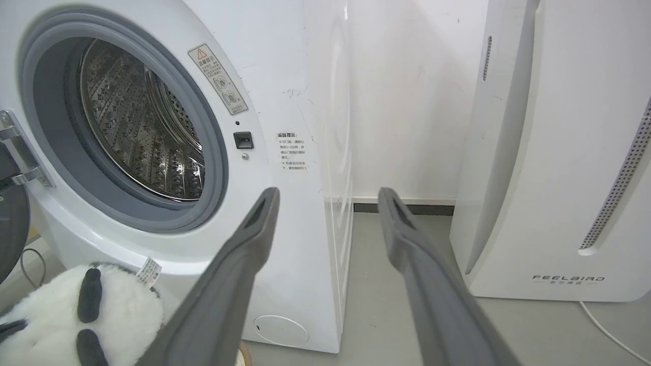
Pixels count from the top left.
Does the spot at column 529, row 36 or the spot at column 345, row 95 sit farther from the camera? the spot at column 345, row 95
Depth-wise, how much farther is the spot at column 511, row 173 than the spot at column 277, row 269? 2.4 inches
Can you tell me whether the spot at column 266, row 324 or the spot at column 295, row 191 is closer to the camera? the spot at column 295, row 191
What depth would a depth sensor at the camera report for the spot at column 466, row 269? 23.8 inches
